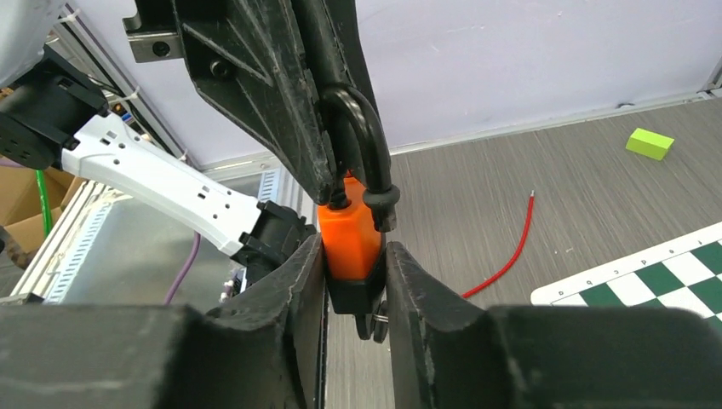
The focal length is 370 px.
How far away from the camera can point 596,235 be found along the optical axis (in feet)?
1.617

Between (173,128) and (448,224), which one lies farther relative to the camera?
(173,128)

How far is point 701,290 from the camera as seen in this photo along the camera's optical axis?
422 millimetres

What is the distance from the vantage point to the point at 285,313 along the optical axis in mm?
74

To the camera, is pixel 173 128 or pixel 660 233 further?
pixel 173 128

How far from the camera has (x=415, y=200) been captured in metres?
0.602

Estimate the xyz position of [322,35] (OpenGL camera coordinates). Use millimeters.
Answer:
(-11, 47, -101)

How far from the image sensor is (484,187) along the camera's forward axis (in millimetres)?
589

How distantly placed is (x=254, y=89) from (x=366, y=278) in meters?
0.076

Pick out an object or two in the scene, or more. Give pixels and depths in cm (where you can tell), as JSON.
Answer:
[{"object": "black shackle", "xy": [358, 128], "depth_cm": 9.9}, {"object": "black key", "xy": [376, 321]}, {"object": "orange padlock", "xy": [349, 239], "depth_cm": 12.1}]

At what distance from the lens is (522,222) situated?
531mm

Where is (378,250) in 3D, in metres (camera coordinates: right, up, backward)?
(0.006, -0.016, -0.133)

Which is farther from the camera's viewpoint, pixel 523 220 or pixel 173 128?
pixel 173 128

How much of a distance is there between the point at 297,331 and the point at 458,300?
0.037 m

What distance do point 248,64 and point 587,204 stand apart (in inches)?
21.59

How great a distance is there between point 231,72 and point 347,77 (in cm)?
5.8

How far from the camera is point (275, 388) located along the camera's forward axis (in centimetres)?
6.1

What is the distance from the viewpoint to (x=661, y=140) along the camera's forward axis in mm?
538
